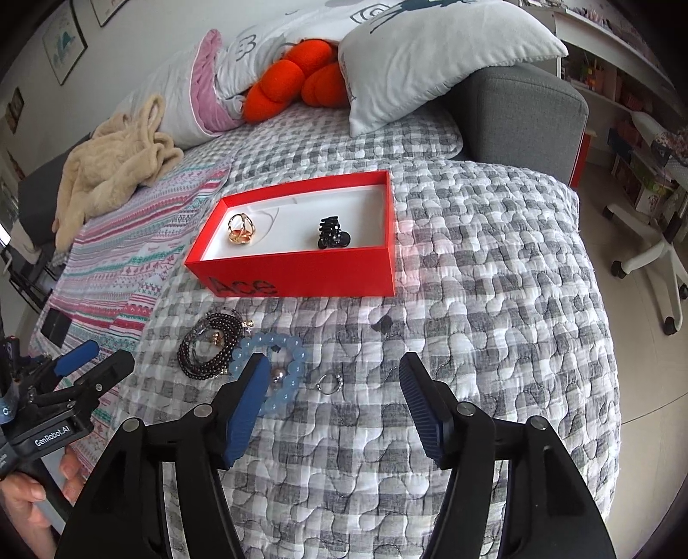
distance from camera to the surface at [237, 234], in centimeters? approx. 24 centimeters
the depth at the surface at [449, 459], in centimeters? approx. 6 centimeters
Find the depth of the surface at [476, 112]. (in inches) approx. 10 inches
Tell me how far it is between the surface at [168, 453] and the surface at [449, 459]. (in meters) approx. 0.08 meters
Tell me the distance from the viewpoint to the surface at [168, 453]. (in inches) approx. 2 inches
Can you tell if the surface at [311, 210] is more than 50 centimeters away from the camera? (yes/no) no
